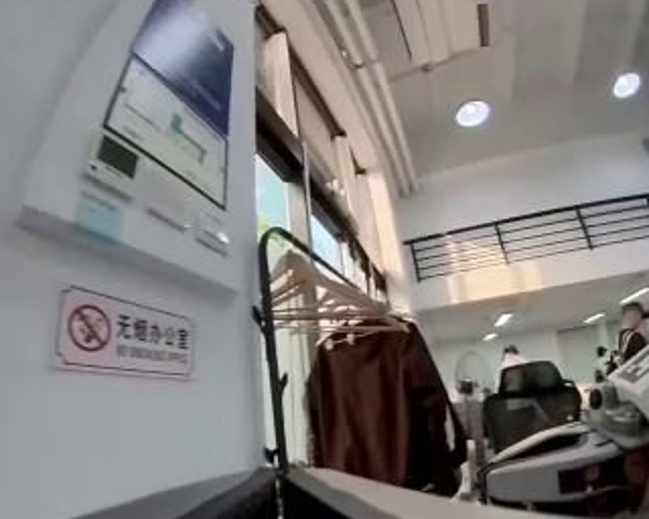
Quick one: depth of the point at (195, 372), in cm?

around 49.0 centimetres

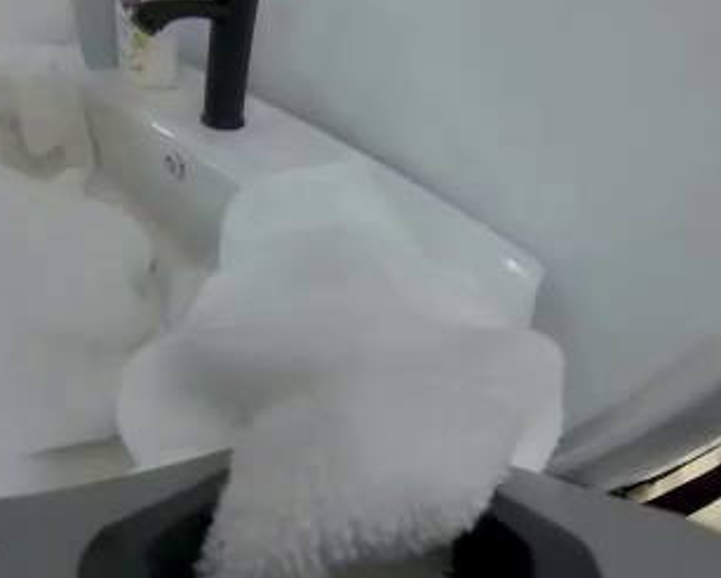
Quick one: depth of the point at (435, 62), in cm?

around 27.9 centimetres

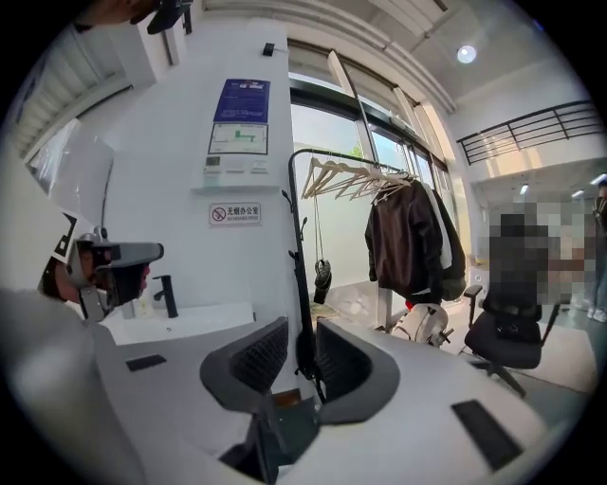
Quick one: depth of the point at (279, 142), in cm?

around 66.5 centimetres

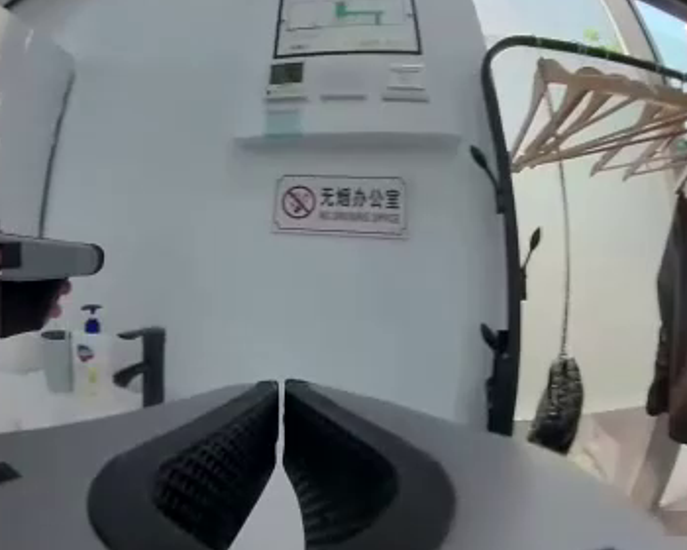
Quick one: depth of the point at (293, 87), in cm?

around 49.0 centimetres

